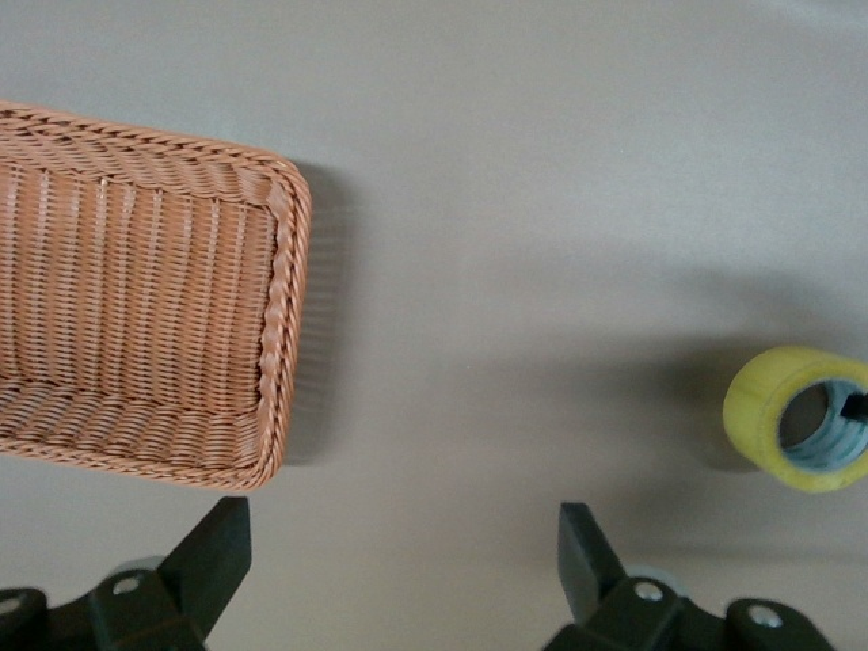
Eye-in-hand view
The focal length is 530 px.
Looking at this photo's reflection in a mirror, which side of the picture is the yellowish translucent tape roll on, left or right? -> Left
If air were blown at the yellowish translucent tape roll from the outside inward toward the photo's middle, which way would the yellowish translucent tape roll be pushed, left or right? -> Left
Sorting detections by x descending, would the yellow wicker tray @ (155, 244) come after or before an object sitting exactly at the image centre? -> After
